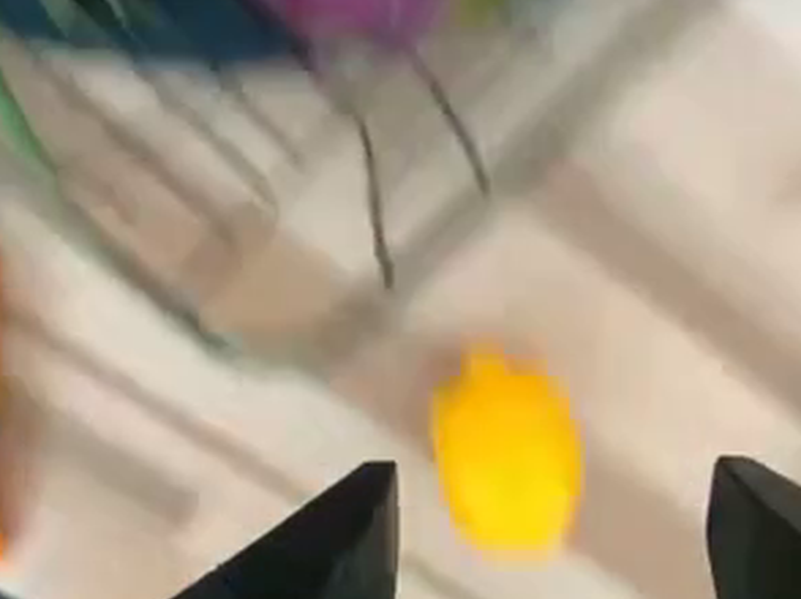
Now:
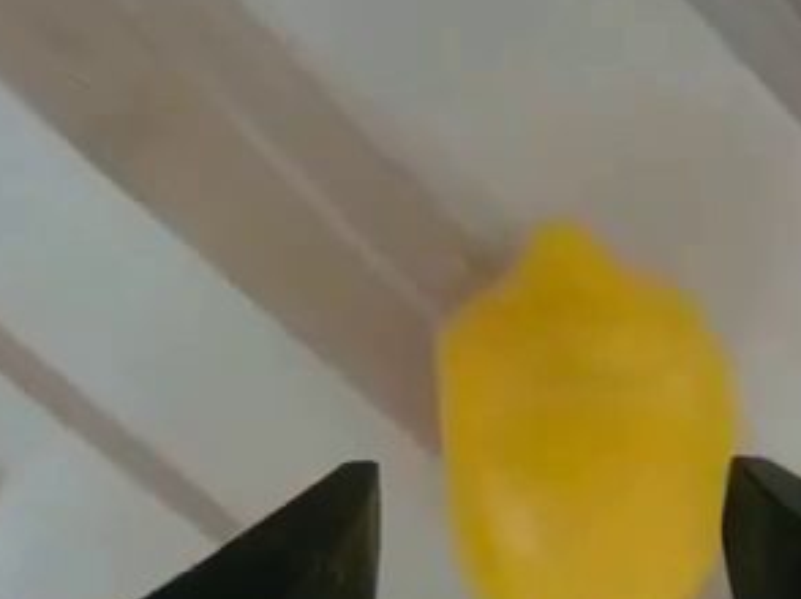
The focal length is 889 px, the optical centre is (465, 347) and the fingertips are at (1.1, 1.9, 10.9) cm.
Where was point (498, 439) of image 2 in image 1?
[464, 449]
